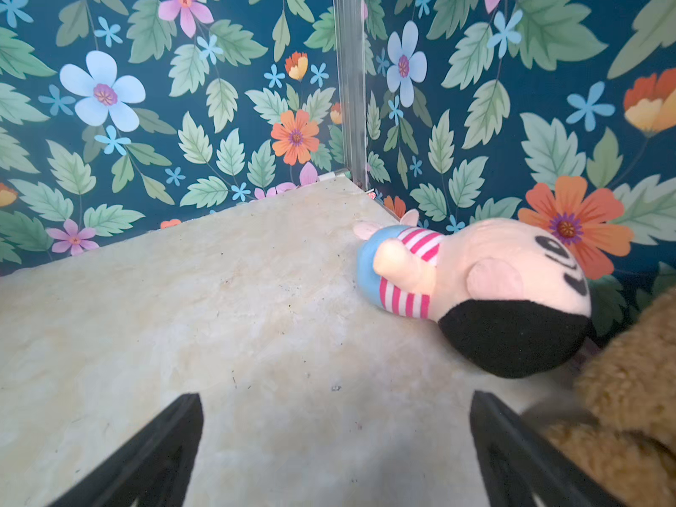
<question>I'm aiming for the teddy bear at x=655, y=395: left or right from here?
A. right
B. left</question>
<answer>A.</answer>
<question>Give me the depth of the teddy bear at x=655, y=395.
A. 6cm
B. 13cm
C. 1cm
D. 3cm</question>
<answer>B.</answer>
